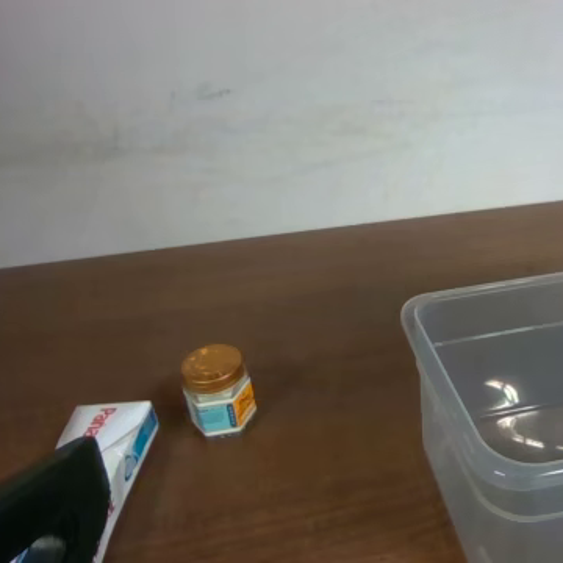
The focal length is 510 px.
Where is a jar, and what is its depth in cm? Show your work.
Pixel: (218, 390)
Edges: (206, 346), (229, 433)
Apparent size = √((229 − 206)² + (433 − 346)²) = 90 px
Physical size ≈ 5.9 cm
Depth = focal length × physical size ÷ apparent size = 510 × 5.9 ÷ 90 = 33.4 cm
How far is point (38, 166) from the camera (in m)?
0.546
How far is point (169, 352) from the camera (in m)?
0.424
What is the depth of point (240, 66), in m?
0.535
